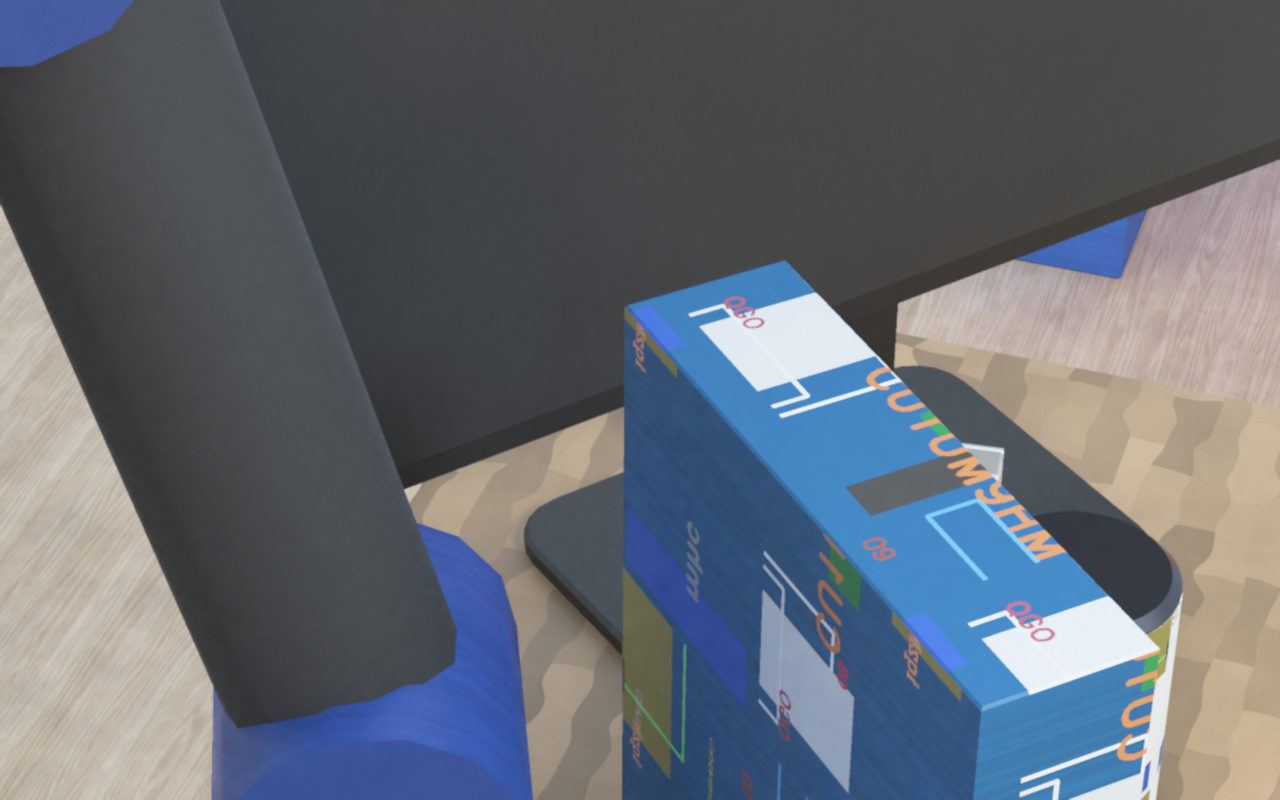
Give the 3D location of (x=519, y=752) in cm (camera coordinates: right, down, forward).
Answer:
(-3.5, 10.2, 99.8)

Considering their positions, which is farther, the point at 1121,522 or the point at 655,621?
the point at 1121,522

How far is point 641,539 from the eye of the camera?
1.046 m

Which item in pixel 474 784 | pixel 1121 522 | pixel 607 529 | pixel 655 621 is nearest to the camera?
pixel 474 784

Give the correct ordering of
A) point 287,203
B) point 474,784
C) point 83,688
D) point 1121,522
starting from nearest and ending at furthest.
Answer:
1. point 287,203
2. point 474,784
3. point 1121,522
4. point 83,688

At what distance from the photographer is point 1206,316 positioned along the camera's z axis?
9.058ft

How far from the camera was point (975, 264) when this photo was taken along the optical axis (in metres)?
1.357

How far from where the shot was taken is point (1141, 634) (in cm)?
88.9

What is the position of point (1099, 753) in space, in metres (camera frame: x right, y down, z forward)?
(0.120, 0.092, 0.898)

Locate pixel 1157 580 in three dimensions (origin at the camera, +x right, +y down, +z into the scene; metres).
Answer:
(0.184, 0.064, 1.224)

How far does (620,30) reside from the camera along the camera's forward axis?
46.82 inches

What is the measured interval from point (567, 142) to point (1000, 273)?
5.372 ft

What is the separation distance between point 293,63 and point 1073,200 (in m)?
0.382

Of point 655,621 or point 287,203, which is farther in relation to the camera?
point 655,621

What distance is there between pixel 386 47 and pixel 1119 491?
0.448 meters

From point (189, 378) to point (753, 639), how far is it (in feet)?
0.625

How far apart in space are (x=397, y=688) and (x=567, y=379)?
0.998ft

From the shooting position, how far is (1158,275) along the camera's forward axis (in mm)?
2807

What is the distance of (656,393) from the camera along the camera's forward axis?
1.004 meters

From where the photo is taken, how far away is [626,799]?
1121 mm

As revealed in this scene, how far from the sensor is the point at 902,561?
2.994 feet

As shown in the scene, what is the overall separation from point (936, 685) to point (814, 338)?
0.145 meters

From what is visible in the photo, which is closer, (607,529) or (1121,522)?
(1121,522)
